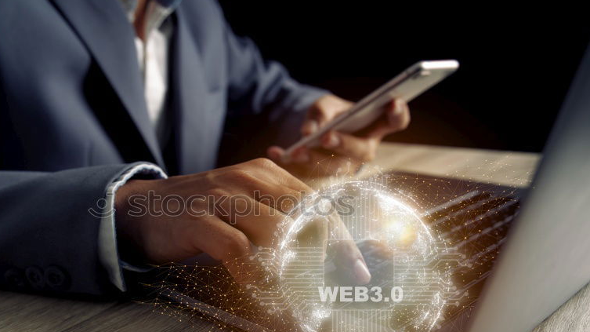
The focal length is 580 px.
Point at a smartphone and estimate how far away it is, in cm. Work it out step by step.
Location: (381, 99)
Endpoints: (283, 157), (454, 60)
Span in pixels = √((454 - 283)² + (157 - 60)²) = 197 px
True span ≈ 16.3 cm
Distance from the camera = focal length × true span / span in pixels = 580 × 16.3 / 197 = 48.0 cm
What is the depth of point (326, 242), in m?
0.279
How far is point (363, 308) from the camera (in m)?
0.264
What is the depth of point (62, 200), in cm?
31.8
